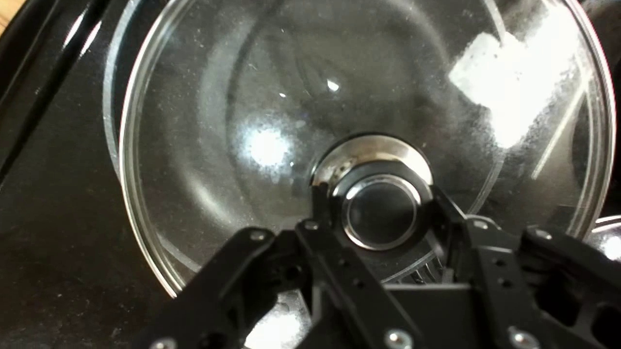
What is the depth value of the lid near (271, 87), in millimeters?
Roughly 246mm.
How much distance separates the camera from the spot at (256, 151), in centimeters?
Roughly 25.4cm.
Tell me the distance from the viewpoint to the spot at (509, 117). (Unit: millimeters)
Roughly 223mm.
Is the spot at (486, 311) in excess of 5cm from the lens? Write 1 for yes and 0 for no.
1
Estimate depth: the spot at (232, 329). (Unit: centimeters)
Roughly 8.4cm.
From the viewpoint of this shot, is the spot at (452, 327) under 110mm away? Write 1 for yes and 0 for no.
1
